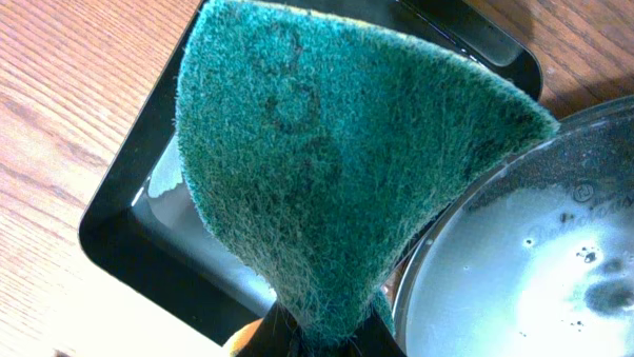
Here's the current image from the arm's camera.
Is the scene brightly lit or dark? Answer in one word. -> Bright
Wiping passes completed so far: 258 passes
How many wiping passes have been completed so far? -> 258 passes
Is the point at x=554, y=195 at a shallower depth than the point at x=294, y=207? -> no
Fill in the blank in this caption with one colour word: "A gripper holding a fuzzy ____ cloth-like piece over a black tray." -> Green
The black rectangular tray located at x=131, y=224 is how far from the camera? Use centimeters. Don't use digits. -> twenty-seven centimetres
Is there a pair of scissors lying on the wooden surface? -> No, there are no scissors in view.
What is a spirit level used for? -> A spirit level is used to check whether a surface is perfectly horizontal or vertical.
